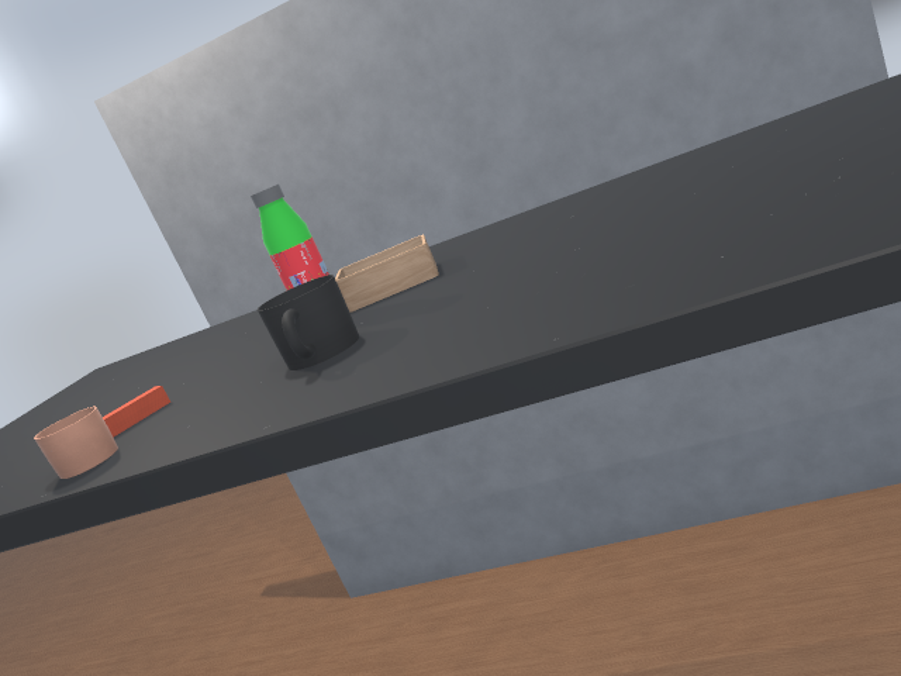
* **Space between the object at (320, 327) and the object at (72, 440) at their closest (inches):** 6.0
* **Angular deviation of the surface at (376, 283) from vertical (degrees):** 0
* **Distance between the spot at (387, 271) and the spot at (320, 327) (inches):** 6.6
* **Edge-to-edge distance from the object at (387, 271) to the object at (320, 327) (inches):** 3.6
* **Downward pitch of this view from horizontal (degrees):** 15
